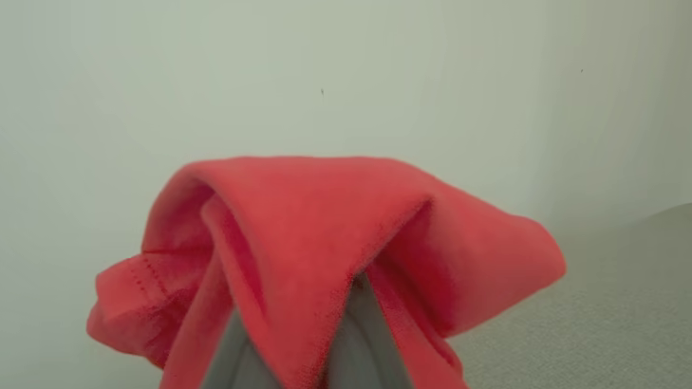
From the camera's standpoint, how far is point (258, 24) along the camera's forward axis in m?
0.593

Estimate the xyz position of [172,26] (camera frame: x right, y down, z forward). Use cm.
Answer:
(-20.4, -19.9, 55.3)

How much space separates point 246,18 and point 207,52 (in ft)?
0.206

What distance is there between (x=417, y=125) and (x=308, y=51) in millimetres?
199

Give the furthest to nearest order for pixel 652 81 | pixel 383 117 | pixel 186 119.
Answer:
pixel 652 81 > pixel 383 117 > pixel 186 119

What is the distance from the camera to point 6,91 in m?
0.497

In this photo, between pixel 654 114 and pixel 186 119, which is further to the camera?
pixel 654 114

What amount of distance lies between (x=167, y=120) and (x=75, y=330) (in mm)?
323

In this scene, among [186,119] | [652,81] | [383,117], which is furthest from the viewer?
[652,81]

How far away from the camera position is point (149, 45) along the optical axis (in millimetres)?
547

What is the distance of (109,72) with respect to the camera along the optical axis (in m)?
0.537

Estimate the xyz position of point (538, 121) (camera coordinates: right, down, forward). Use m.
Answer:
(0.302, -0.113, 0.803)

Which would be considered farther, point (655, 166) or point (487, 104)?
point (655, 166)

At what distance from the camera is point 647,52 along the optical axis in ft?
2.765

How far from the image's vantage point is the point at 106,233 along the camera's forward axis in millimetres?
587

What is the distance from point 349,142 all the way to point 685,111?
2.106 ft

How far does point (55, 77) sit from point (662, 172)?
1017mm

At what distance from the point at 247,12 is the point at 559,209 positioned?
2.054 ft

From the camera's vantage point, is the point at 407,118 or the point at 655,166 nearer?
the point at 407,118

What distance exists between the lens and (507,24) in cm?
73.0

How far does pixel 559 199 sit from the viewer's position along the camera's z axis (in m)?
0.873

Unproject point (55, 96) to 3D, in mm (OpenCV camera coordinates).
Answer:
(-336, -116, 520)

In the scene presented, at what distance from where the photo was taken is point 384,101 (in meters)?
0.693
